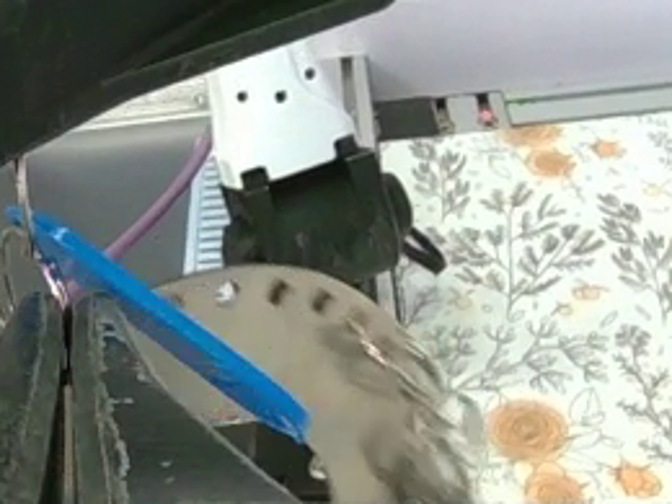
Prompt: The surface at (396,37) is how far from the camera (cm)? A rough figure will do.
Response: 88 cm

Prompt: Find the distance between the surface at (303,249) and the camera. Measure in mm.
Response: 539 mm

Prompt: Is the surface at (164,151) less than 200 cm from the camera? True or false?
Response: true

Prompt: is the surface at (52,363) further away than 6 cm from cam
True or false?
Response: true

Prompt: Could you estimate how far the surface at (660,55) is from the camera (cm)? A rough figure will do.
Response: 90 cm

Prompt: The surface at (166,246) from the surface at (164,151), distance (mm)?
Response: 110 mm

